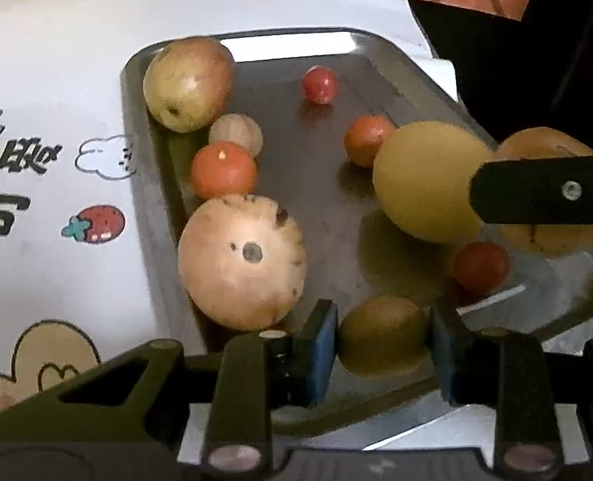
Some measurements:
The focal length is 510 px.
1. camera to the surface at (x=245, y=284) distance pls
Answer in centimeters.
Roughly 18.0 cm from the viewpoint.
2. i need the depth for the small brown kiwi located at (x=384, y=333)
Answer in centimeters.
It's 13.2 cm away.
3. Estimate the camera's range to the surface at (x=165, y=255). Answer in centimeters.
Around 20.9 cm.
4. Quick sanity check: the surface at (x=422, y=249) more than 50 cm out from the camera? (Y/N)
N
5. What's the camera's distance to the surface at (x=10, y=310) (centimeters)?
Its depth is about 18.5 cm.
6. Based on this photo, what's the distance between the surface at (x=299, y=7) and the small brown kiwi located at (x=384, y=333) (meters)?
It's about 0.424 m.
